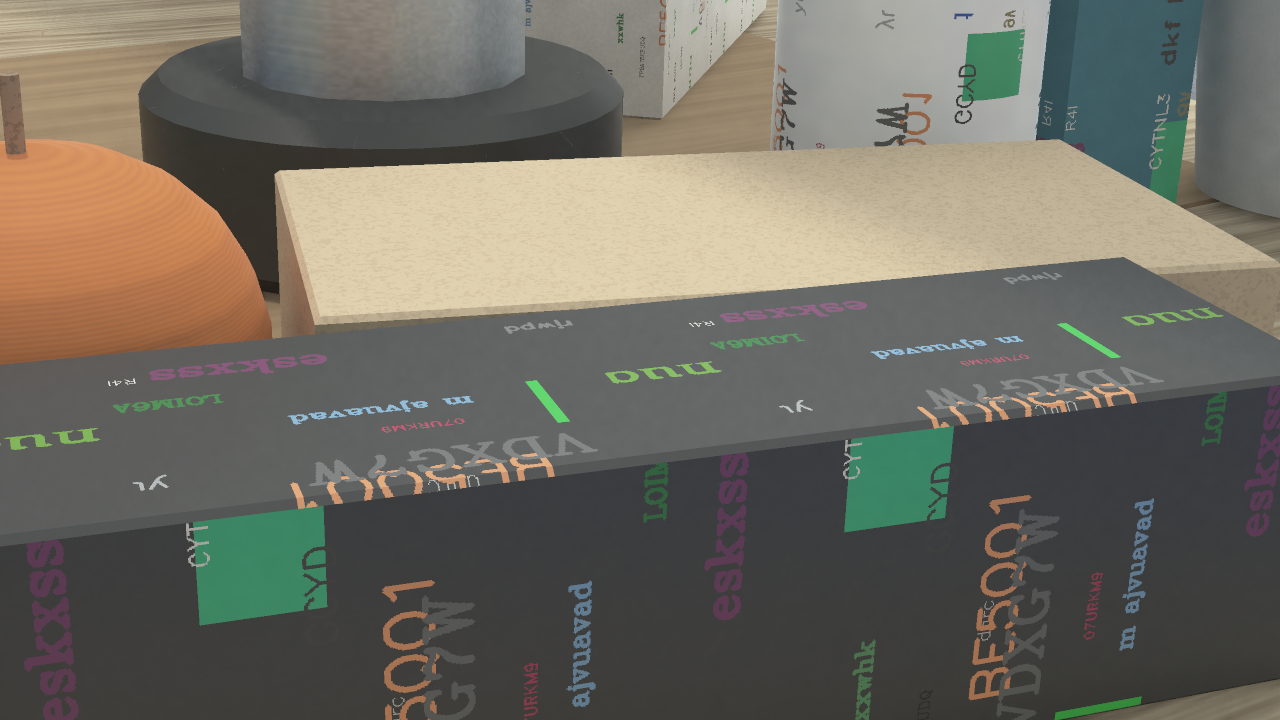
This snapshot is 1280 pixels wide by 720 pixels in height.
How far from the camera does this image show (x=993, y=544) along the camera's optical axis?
21.1cm

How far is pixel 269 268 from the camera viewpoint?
351mm

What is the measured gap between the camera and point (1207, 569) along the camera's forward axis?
224 mm

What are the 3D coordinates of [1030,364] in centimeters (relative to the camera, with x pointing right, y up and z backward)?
(4.6, -0.1, -21.9)

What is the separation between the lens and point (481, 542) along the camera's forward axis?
18.8 cm

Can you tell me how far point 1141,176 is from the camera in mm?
417

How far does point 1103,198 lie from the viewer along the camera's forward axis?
0.970 ft

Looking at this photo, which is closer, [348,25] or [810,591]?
[810,591]

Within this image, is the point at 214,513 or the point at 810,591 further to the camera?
the point at 810,591

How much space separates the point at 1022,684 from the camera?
0.723 feet

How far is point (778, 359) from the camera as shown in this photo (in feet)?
0.72

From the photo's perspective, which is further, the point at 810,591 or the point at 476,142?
the point at 476,142

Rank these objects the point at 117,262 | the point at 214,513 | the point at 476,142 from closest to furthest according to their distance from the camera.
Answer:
1. the point at 214,513
2. the point at 117,262
3. the point at 476,142

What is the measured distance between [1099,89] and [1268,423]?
0.20m

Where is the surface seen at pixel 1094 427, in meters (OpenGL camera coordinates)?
(0.051, -0.008, -0.210)

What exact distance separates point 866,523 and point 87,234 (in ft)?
0.33

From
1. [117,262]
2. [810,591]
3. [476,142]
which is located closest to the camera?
[810,591]

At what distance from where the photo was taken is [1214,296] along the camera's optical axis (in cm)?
26.7

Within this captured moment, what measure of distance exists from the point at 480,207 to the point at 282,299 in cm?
4.0

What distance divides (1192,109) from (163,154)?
302mm

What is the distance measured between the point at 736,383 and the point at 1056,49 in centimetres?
21.5

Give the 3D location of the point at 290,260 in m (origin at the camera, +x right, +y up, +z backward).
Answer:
(-0.051, 0.015, -0.273)
